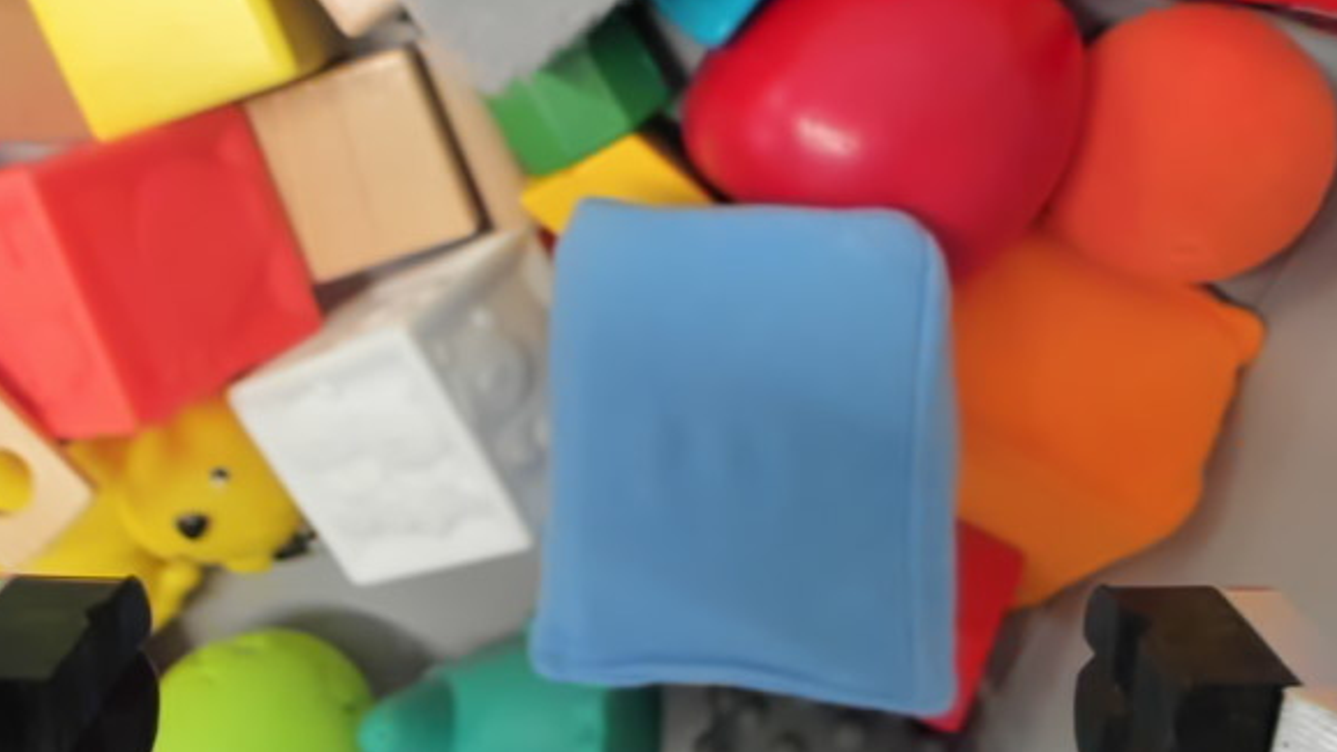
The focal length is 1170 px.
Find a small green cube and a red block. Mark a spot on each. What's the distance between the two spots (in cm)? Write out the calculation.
Small green cube: at (602, 84), depth ~ 25.0 cm
Red block: at (114, 278), depth ~ 23.4 cm
Gap in the image plane ~ 10.4 cm
Depth gap = 25.0 - 23.4 = 1.6 cm
Distance = sqrt(gap in the image plane**2 + depth gap**2) = sqrt(10.4**2 + 1.6**2) = 10.5 cm
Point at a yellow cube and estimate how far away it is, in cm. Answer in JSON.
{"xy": [172, 12], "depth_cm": 23.5}
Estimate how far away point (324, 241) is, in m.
0.273
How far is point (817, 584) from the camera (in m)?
0.222
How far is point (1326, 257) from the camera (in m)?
0.269
